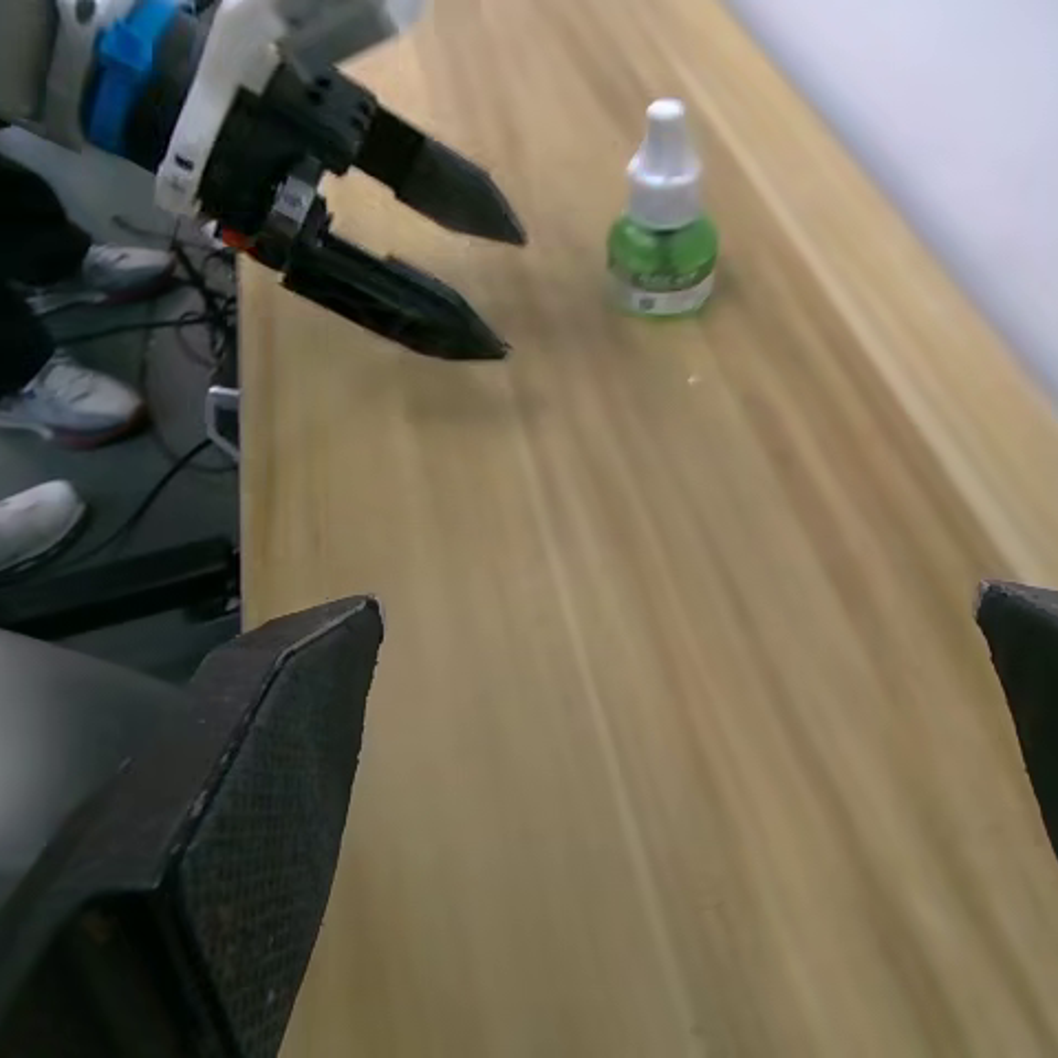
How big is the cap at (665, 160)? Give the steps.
Real size ≈ 4.4 cm
Opposite edges: (665, 100), (665, 228)
Size in pixels = 228 - 100 = 128 px
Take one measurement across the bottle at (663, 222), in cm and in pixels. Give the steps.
Real size ≈ 7.9 cm
Opposite edges: (663, 100), (663, 316)
Size in pixels = 316 - 100 = 216 px
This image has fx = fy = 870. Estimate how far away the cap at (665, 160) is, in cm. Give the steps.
Distance = focal length × real size / size in pixels = 870 × 4.4 / 128 = 29.9 cm
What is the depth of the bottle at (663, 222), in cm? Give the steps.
Distance = focal length × real size / size in pixels = 870 × 7.9 / 216 = 31.8 cm
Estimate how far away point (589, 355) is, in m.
0.339
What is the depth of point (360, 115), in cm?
27.5
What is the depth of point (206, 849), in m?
0.060
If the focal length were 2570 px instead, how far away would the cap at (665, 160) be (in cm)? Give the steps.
Distance = focal length × real size / size in pixels = 2570 × 4.4 / 128 = 88.3 cm
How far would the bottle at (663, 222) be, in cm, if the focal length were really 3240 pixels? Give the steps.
Distance = focal length × real size / size in pixels = 3240 × 7.9 / 216 = 118.5 cm
